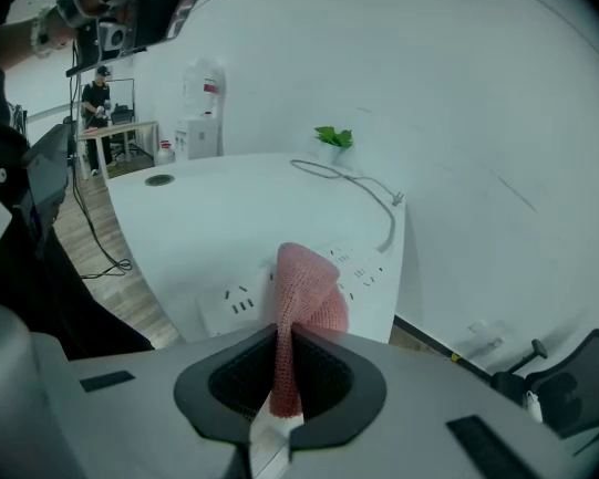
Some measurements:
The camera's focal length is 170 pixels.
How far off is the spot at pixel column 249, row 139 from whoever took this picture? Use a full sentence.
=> The image puts the spot at pixel column 249, row 139 at a depth of 41.7 inches.
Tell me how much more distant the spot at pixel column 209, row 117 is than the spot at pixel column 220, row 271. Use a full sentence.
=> Compared with the spot at pixel column 220, row 271, the spot at pixel column 209, row 117 is farther from the lens by 34.8 inches.
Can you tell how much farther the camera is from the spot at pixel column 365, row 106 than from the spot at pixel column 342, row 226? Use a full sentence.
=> The depth of the spot at pixel column 365, row 106 minus the depth of the spot at pixel column 342, row 226 comes out to 12.8 inches.
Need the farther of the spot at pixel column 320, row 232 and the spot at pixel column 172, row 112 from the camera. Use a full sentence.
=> From the camera's viewpoint, the farther of the spot at pixel column 320, row 232 and the spot at pixel column 172, row 112 is the spot at pixel column 172, row 112.
